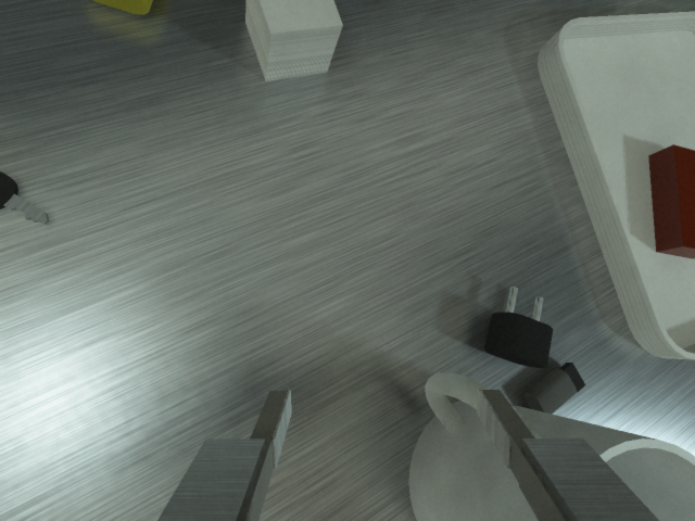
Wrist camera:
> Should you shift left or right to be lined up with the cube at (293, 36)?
It's left for the cube at (293, 36).
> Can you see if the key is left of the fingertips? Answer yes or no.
yes
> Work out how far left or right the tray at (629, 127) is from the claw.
Looks like 21 centimeters right.
